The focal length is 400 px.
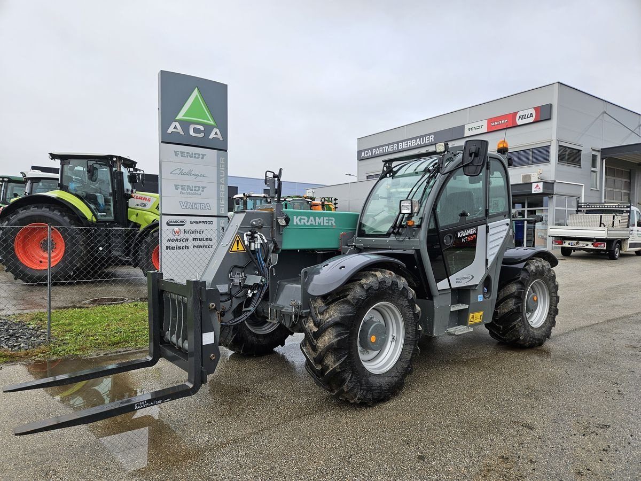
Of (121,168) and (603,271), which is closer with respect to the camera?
(121,168)

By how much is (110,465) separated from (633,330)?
6.88m

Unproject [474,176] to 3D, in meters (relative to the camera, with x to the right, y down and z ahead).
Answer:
(1.62, -0.67, 4.25)

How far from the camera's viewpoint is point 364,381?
132 inches

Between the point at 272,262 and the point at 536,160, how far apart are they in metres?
20.5

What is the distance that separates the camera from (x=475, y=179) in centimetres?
456

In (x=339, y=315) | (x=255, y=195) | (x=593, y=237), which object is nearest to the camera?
(x=339, y=315)

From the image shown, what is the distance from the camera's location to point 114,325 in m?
5.71

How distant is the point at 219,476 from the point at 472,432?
1839mm

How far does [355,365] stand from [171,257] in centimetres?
384

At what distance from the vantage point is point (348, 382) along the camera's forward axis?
10.7ft

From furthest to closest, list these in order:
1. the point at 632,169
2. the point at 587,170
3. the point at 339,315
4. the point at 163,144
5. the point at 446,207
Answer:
the point at 632,169 → the point at 587,170 → the point at 163,144 → the point at 446,207 → the point at 339,315

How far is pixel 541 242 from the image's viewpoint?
65.2 feet

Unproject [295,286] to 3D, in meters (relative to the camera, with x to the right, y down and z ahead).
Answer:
(-0.24, 0.45, 3.98)

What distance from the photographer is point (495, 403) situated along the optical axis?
3508 mm

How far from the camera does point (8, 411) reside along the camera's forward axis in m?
3.26

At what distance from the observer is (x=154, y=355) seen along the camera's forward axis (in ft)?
11.3

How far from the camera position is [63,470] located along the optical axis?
8.26 ft

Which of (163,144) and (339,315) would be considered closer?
(339,315)

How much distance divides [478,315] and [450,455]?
2.14 meters

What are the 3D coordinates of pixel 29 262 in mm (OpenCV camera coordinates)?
(-6526, 485, 9031)

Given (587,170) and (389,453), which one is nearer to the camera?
(389,453)

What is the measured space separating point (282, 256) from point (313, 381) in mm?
1305
